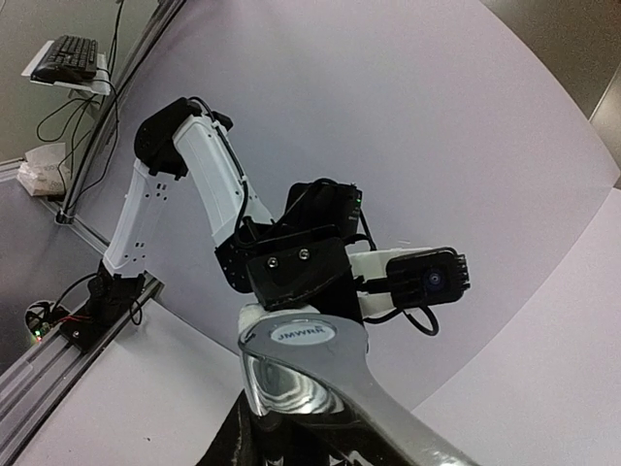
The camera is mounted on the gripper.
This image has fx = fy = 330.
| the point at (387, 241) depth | 68.1 cm |
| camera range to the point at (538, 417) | 48.6 cm |
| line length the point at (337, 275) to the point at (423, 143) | 49.5 cm |
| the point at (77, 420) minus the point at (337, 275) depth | 16.9 cm |
